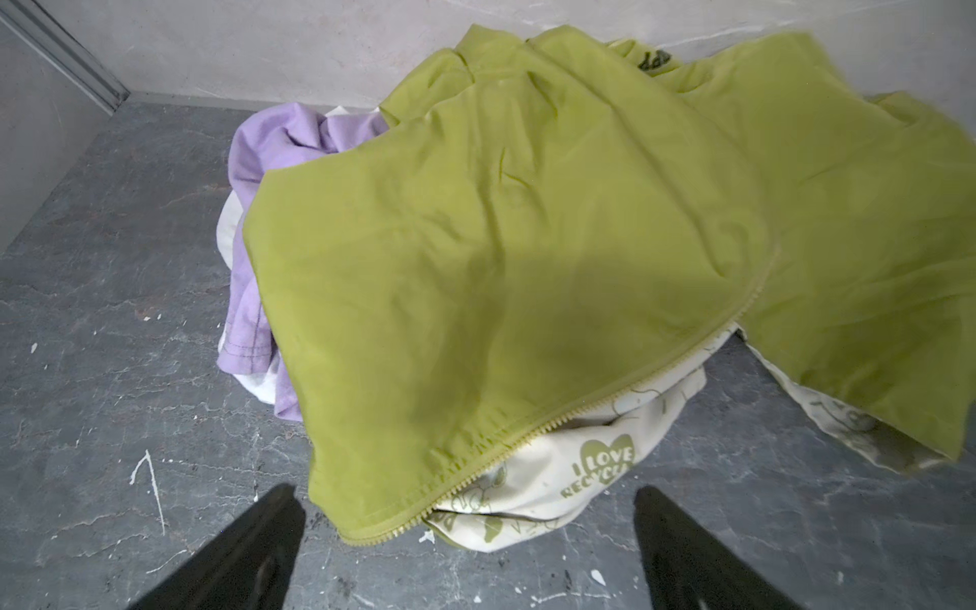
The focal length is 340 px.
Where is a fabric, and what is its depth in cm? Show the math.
Position in the image: (550, 244)
Edge pixels: (288, 370), (703, 118)
Span in pixels = sqrt((703 - 288)^2 + (370 - 118)^2) = 486 px
Physical span ≈ 30.1 cm
Depth = focal length * physical span / span in pixels = 340 * 30.1 / 486 = 21.1 cm
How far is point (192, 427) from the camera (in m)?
0.295
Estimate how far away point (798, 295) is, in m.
0.241
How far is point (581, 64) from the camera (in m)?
0.243
